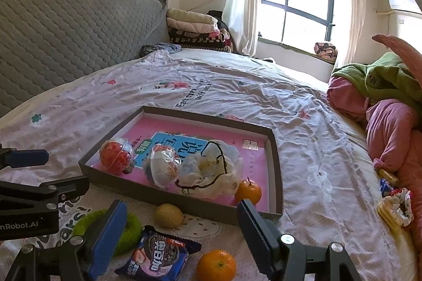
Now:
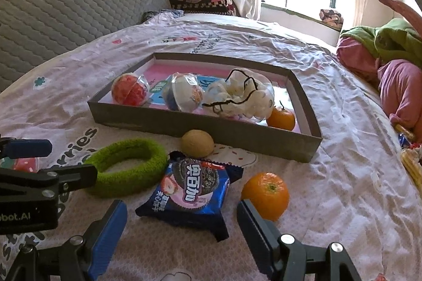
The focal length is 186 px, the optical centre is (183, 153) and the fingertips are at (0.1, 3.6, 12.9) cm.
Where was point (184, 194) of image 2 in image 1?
[150, 264]
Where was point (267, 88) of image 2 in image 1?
[235, 166]
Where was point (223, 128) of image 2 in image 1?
[192, 203]
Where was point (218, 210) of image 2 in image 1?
[174, 280]
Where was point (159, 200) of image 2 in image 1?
[132, 267]
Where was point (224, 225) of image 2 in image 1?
out of view
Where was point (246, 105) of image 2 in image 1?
[211, 188]
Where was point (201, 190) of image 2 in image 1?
[164, 262]
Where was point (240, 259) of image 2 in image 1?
out of view
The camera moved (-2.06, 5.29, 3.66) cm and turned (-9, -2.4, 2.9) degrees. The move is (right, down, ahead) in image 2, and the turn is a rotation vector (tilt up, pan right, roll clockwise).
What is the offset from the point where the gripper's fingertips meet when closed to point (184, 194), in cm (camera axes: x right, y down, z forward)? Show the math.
Same point in image 1: (150, 264)
Lens distortion: too large to triangulate
Depth: about 13.2 cm
Right of the camera = (x - centre x) * depth / focal length = (184 - 183) * 13.2 / 186 = 0.1 cm
Down from the camera = (y - centre y) * depth / focal length = (194 - 153) * 13.2 / 186 = 2.9 cm
Offset = (right, down, depth) - fingertips = (0.1, 2.9, 13.2) - (0.1, 3.6, 12.9) = (0.0, -0.7, 0.3) cm
Between the fingers? yes
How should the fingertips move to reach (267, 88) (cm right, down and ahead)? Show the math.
Same point in image 1: (235, 166)
Lens distortion: too large to triangulate
Depth: about 18.5 cm
Right of the camera: about 9.4 cm
Down from the camera: about -7.4 cm
Offset = (right, down, depth) - fingertips = (9.4, -7.4, 18.5) - (0.1, 3.6, 12.9) = (9.3, -11.0, 5.6) cm
Between the fingers? no
